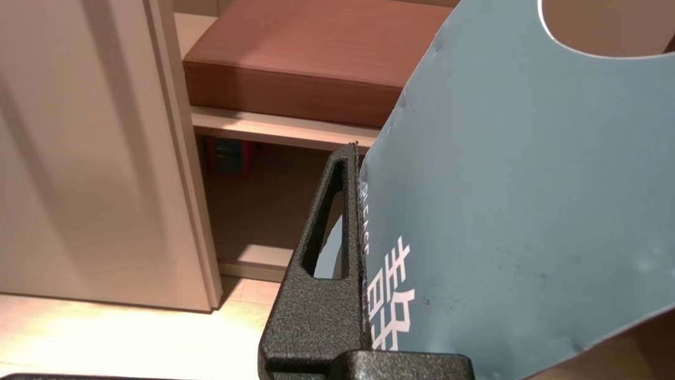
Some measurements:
Report the point-to-point distance between the surface at (152, 57) and the surface at (100, 30). 0.06 meters
Report the point-to-point distance between the surface at (304, 57) and the surface at (234, 309). 0.55 meters
Report the point-to-point distance between the surface at (220, 237) and the surface at (13, 83). 0.52 meters
Along the optical axis, what's the offset from the surface at (13, 83) to the surface at (234, 309)? 0.36 meters
What's the distance from my viewpoint to the surface at (304, 57)? 0.67 meters
Would you say the surface at (152, 57) or the surface at (587, 361) is farther from the camera? the surface at (587, 361)
Checking: how far is the surface at (100, 30) from my camera right now? 0.47 meters
